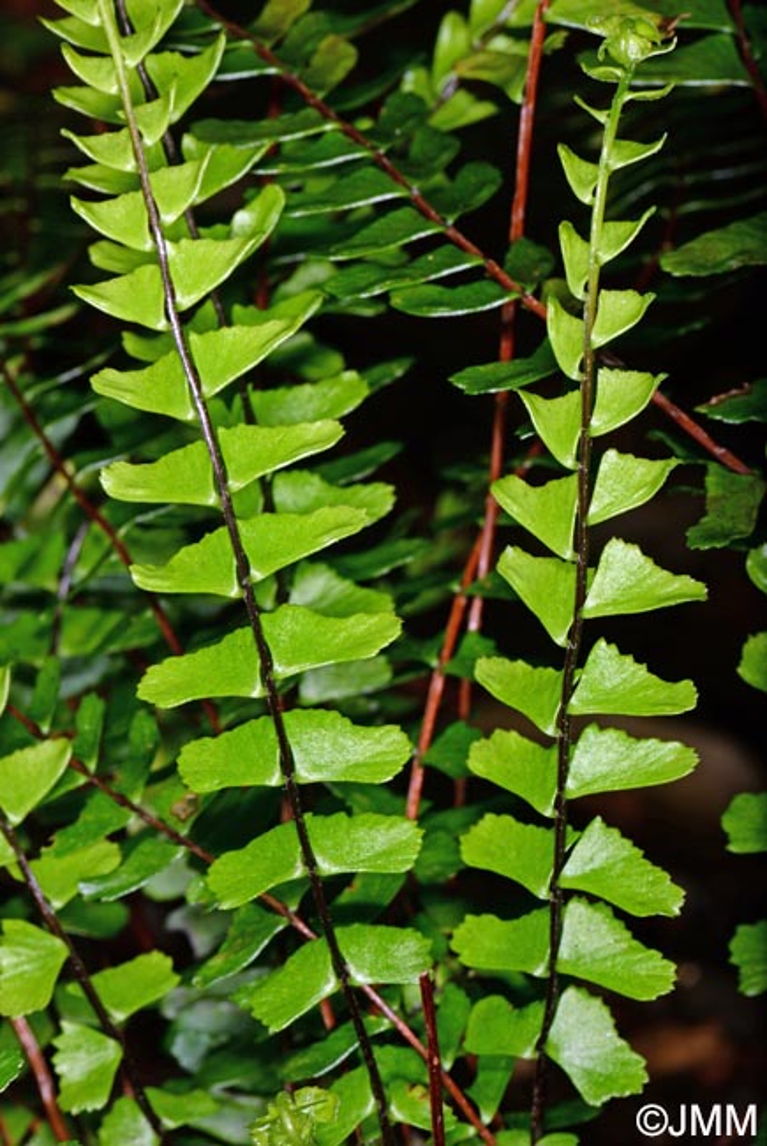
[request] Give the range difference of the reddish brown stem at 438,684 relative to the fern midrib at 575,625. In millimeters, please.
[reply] 61
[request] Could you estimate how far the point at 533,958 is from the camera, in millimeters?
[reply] 247
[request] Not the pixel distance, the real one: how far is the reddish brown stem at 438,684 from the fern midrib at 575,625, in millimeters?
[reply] 64
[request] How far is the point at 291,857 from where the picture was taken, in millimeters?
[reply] 244
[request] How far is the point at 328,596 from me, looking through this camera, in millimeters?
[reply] 279
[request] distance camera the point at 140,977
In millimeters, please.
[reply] 274
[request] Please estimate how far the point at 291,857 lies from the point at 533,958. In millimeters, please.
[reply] 37
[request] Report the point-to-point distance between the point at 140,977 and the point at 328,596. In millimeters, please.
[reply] 66
